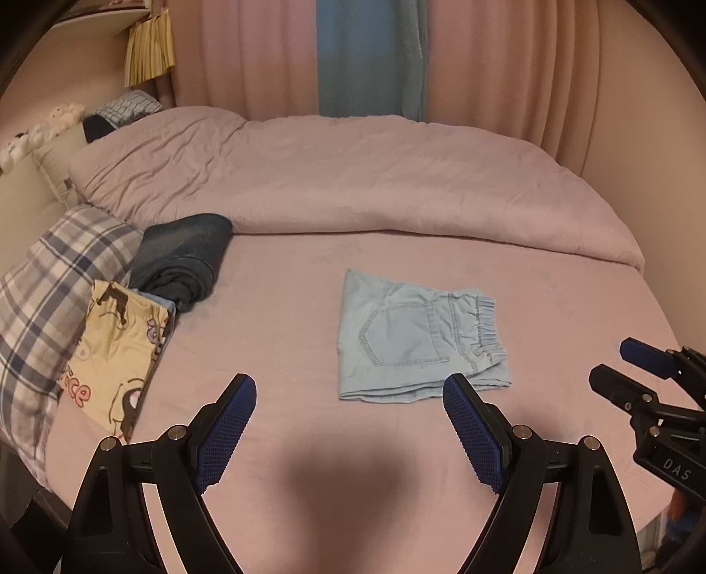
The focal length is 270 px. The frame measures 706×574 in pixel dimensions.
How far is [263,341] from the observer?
376 mm

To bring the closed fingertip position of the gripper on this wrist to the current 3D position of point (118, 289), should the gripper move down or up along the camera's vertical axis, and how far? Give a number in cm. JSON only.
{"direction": "up", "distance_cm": 5.3}

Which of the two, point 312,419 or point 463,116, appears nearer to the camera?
point 312,419

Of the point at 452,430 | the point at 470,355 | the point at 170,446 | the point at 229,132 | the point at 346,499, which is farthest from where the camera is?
the point at 229,132

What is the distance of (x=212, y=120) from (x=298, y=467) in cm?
113.2

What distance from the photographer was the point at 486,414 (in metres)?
0.079

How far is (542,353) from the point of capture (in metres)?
0.338

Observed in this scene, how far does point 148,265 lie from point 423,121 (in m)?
1.120

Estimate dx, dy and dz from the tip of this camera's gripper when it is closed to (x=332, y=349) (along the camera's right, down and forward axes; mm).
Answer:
(-25, 30, 232)

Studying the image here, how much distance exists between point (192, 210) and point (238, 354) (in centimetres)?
38.4

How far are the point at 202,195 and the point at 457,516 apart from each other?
0.767 meters

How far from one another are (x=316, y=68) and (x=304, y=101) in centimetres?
17.9

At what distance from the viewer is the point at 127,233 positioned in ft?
1.580

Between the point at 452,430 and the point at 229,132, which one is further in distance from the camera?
the point at 229,132

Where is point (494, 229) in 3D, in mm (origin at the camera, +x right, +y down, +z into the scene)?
(300, -151, 501)

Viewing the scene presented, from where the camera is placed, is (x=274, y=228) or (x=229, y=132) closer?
(x=274, y=228)

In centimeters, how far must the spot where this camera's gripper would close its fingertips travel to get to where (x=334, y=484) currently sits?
19.9

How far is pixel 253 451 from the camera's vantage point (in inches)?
10.57

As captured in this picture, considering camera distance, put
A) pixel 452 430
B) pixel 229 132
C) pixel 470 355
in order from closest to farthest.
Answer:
pixel 452 430
pixel 470 355
pixel 229 132

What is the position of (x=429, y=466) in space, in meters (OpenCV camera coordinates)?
(0.086, 0.183, 0.252)

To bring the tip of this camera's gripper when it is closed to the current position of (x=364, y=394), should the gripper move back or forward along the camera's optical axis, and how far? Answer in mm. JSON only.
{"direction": "forward", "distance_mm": 182}

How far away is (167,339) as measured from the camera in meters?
0.370

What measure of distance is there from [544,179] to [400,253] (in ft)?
1.948

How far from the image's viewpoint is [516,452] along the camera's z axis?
2.50 inches

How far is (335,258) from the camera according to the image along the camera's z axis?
0.496 m

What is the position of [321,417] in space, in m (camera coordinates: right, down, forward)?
(-0.035, 0.135, 0.296)

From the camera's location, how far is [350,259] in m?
0.491
